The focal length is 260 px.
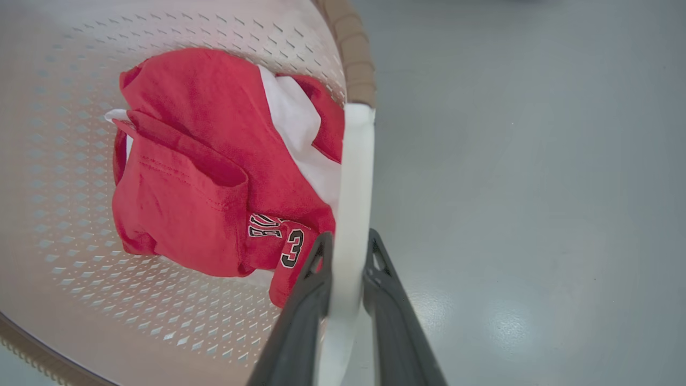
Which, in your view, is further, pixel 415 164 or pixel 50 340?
pixel 415 164

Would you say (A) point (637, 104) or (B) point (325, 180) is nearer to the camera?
(B) point (325, 180)

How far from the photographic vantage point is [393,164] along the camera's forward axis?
0.942 ft

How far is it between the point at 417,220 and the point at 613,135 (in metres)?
0.20

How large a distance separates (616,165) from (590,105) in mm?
62

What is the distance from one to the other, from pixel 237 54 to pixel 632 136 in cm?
35.1

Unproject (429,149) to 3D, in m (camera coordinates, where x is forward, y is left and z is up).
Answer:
(0.281, -0.093, 0.046)

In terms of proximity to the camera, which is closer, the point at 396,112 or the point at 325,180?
the point at 325,180

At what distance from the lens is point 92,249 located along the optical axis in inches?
9.00

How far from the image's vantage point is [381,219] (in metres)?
0.29

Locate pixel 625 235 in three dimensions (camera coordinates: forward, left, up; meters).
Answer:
(0.242, -0.271, -0.040)

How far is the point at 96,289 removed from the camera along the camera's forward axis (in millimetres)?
208

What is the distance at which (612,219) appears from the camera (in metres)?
0.24

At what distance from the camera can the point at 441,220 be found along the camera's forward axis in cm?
28.3

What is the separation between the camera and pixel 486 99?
26.6 cm

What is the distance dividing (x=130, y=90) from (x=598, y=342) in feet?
1.50

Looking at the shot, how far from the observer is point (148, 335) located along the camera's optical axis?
18.8 cm

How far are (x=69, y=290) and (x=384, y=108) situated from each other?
32.0 cm

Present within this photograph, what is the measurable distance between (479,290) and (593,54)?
256 millimetres

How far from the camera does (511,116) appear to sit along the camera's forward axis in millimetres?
262

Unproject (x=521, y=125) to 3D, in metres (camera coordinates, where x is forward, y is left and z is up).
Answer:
(0.260, -0.178, 0.067)
